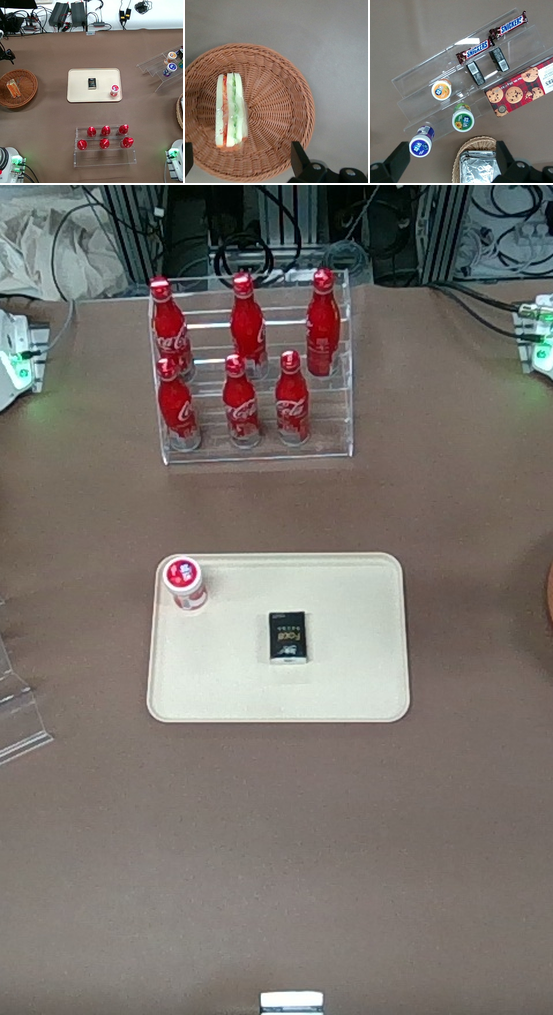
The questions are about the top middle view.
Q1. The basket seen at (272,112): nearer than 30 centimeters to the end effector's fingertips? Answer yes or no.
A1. Yes.

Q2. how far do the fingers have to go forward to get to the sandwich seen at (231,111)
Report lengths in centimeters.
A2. 13.4 centimeters.

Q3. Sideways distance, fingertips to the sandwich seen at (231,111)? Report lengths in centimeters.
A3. 4.6 centimeters left.

